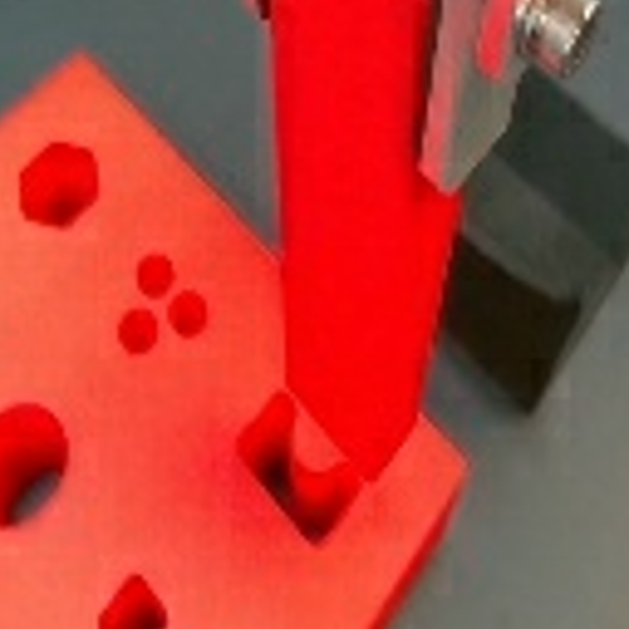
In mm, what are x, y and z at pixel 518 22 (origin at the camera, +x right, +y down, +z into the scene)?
(28, -30, 101)

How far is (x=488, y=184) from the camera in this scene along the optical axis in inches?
15.30

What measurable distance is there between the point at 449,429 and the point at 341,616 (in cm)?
10.0

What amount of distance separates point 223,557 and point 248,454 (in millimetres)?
36

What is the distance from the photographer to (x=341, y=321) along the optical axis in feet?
0.637

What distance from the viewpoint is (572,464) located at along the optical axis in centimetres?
33.9

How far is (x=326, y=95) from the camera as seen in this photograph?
0.143m

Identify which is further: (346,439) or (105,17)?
(105,17)

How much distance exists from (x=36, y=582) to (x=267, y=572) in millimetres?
77

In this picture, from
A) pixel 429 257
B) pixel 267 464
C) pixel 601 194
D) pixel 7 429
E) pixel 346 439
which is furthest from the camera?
pixel 601 194

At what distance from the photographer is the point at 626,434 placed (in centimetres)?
34.4

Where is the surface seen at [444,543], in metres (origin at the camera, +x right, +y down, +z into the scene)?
(0.054, 0.070, 0.324)

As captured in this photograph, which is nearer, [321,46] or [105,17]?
[321,46]

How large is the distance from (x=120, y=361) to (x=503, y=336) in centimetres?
15.9

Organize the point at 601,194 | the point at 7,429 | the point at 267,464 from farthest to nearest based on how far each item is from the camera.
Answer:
1. the point at 601,194
2. the point at 267,464
3. the point at 7,429

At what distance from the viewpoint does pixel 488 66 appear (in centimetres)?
10.7

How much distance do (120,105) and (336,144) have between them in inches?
8.64

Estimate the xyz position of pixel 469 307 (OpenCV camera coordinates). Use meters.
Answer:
(0.068, -0.003, 0.339)

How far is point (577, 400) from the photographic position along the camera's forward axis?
1.149 ft

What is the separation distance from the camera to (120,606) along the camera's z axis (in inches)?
10.67

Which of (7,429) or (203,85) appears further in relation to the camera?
(203,85)

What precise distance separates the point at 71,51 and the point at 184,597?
0.254m

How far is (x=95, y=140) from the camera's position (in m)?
0.336
